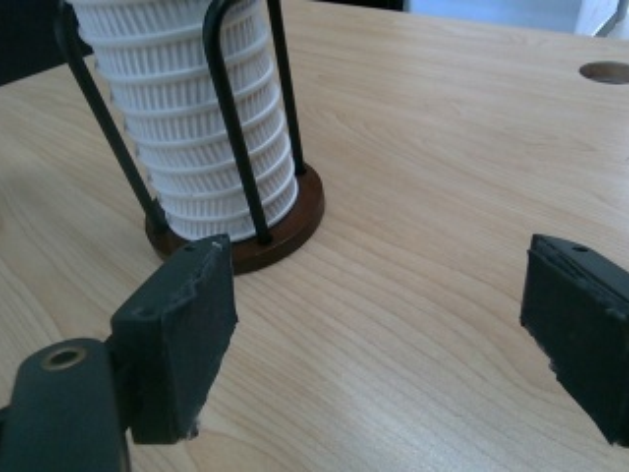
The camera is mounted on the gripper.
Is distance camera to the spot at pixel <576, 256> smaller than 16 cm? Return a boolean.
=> True
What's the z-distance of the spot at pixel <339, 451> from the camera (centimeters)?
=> 15.5 cm or so.
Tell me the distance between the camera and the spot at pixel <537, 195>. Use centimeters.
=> I'd estimate 24.3 cm.
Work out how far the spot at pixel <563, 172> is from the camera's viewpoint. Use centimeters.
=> The camera is 25.6 cm from the spot at pixel <563, 172>.
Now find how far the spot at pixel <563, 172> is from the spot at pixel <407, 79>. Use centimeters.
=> My estimate is 17.9 cm.
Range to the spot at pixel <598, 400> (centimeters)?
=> Maybe 7.2 cm.
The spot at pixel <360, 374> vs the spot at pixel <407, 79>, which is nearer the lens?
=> That's the spot at pixel <360, 374>.
